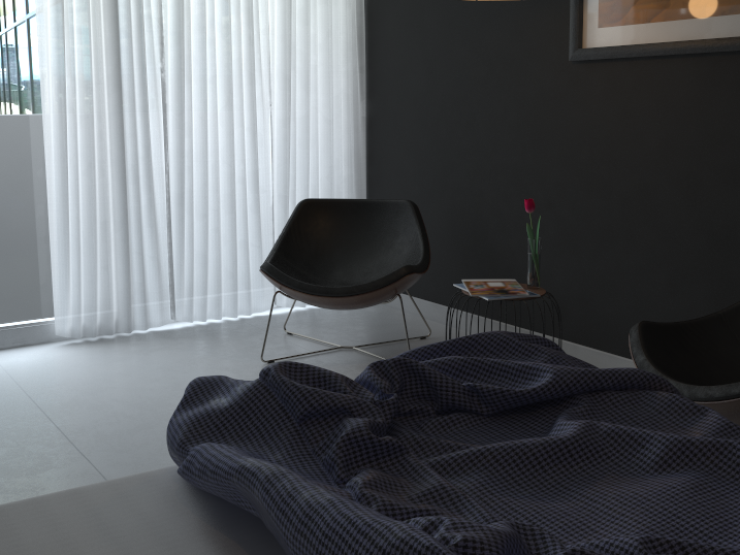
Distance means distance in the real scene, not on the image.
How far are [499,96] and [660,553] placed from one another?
3280 mm

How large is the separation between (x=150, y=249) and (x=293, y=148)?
98cm

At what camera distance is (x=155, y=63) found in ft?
14.9

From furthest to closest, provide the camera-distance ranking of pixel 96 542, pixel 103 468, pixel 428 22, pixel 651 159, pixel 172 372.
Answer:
1. pixel 428 22
2. pixel 172 372
3. pixel 651 159
4. pixel 103 468
5. pixel 96 542

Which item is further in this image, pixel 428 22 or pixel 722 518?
pixel 428 22

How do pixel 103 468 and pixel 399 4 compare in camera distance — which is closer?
pixel 103 468

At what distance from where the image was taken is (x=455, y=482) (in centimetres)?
157

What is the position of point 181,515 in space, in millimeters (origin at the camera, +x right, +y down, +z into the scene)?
(-338, 424, 1637)

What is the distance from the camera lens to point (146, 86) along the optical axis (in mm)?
4477

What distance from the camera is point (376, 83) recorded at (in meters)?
5.16

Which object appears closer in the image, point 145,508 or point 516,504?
point 516,504

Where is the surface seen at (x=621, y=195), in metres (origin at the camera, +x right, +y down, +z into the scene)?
(1.04, -0.34, 3.78)

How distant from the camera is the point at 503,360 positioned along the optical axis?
190 centimetres

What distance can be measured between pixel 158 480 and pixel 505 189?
290cm

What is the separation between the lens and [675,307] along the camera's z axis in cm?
362

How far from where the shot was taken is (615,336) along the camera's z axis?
12.8 feet

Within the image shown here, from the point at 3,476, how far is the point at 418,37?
3036 millimetres

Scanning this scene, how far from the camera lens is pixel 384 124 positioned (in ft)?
16.9

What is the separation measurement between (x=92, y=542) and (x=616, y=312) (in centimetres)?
280

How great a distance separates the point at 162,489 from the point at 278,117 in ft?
11.5

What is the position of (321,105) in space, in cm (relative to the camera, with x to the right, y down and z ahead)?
(-28, -98, 513)

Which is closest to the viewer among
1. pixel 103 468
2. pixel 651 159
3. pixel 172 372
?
pixel 103 468

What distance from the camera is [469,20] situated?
4.44 metres
